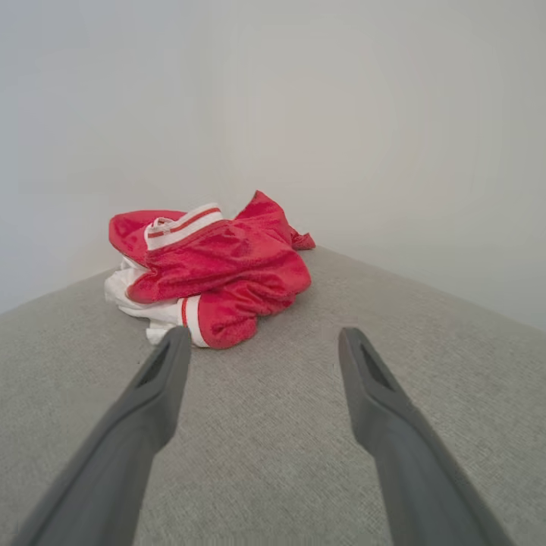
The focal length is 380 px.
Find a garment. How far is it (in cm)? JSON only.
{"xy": [211, 274], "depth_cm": 29.0}
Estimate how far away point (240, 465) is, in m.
0.209
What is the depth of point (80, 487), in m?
0.061
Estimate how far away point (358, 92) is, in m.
0.526
